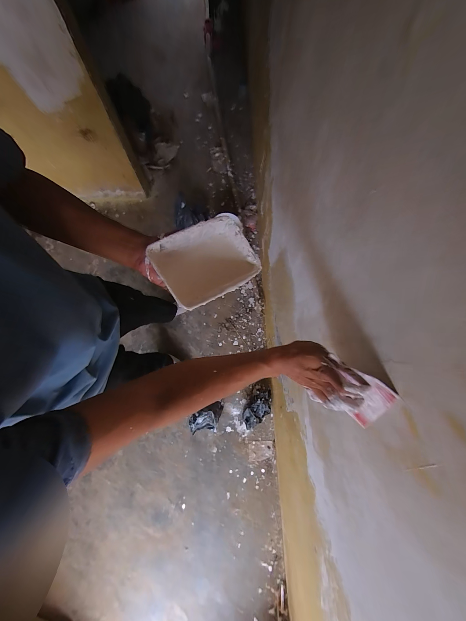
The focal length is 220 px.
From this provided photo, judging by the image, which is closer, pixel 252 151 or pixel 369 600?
pixel 369 600

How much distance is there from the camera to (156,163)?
1.43 m

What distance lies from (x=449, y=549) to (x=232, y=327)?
3.663 feet

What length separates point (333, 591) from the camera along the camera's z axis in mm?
545

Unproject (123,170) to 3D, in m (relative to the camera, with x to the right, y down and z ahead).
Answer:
(-0.578, -0.740, 1.180)

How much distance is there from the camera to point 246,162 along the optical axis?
4.802ft

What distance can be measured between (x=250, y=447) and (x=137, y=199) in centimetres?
159.8

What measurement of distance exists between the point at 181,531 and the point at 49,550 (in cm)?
58.1

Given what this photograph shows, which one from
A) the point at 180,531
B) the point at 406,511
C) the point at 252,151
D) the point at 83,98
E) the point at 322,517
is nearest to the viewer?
the point at 406,511

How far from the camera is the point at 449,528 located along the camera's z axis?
24.9cm

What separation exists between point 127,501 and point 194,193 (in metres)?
1.76

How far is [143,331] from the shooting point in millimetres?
1276

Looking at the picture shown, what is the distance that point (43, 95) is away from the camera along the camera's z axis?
2.885ft

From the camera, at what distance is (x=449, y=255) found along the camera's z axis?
0.786 feet

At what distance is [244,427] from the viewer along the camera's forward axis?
1.19 metres

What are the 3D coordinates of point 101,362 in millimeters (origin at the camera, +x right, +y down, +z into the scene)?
(-287, 113, 488)

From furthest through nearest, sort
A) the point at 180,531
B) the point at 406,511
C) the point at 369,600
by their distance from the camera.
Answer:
the point at 180,531 > the point at 369,600 > the point at 406,511

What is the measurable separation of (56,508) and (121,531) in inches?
12.39

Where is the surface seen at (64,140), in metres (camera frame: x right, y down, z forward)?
(-0.804, -0.808, 1.065)

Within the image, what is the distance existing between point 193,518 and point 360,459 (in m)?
1.08

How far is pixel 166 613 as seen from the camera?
98.4 cm

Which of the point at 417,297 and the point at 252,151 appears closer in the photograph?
the point at 417,297

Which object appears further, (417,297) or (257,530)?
(257,530)
